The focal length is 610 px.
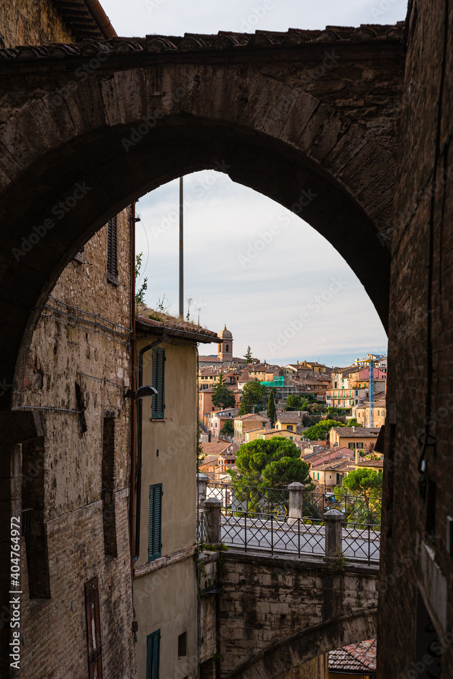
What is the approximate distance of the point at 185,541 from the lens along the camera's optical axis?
40.1ft

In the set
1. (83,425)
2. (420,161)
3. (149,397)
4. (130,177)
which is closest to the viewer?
(420,161)

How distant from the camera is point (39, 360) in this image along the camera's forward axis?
659 cm

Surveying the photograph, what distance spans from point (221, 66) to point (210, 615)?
10910 mm

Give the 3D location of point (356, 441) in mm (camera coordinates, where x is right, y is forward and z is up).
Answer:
(13285, 62000, -10344)

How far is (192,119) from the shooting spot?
4.86 metres

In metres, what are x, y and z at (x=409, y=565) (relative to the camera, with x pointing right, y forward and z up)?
(1.02, 3.38, -1.26)

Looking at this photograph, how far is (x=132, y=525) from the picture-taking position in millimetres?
9891

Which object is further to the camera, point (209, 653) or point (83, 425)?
point (209, 653)

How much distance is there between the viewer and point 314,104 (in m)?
4.53

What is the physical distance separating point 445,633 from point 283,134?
11.5 feet

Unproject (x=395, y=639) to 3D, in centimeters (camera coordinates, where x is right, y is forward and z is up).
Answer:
(103, 372, -183)

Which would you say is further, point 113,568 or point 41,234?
point 113,568

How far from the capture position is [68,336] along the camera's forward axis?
7.47 meters

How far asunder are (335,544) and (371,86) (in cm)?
962

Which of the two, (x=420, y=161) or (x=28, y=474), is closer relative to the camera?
(x=420, y=161)

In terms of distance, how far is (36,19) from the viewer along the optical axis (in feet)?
22.8

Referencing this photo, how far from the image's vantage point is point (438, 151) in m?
2.99

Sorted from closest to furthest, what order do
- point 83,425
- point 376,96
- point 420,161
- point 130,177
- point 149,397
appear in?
point 420,161 → point 376,96 → point 130,177 → point 83,425 → point 149,397

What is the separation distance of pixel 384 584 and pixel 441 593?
6.02 ft

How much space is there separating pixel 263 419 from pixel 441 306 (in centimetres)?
7486

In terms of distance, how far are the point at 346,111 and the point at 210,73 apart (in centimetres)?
110

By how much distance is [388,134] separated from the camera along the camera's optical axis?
4438 millimetres
